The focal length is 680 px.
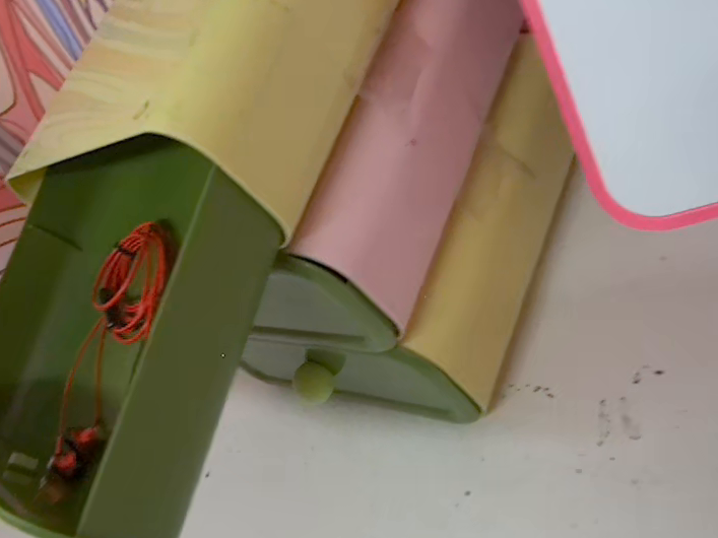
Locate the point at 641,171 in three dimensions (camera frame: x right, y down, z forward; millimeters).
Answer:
(115, -38, 302)

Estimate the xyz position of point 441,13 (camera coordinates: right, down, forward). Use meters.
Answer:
(0.036, -0.110, 0.328)

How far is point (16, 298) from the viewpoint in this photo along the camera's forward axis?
37.4 centimetres

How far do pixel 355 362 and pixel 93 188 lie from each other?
0.188 meters

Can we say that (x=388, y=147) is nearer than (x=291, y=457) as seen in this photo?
Yes

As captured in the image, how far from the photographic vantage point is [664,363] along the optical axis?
1.084 feet

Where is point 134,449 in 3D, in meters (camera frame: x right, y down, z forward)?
(-0.076, 0.056, 0.219)

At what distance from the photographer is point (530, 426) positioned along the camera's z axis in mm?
352

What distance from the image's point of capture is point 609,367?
1.134ft

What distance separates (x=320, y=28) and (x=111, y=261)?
179 mm

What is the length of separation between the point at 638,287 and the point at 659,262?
1.6cm

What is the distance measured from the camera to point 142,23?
319 mm

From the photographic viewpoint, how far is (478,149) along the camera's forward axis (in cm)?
35.8

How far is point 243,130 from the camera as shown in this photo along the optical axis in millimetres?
246

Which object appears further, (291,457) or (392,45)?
(291,457)

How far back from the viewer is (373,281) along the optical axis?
292mm

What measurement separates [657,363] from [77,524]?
0.261m

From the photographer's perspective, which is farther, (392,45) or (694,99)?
(392,45)

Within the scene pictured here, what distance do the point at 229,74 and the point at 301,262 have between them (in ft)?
0.248

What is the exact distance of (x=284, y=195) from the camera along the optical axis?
26.2cm

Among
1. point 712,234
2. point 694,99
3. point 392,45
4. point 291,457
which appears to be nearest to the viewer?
point 694,99

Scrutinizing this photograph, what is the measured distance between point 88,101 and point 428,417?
0.777 feet

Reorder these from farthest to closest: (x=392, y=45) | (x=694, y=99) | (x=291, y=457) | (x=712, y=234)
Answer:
1. (x=291, y=457)
2. (x=712, y=234)
3. (x=392, y=45)
4. (x=694, y=99)
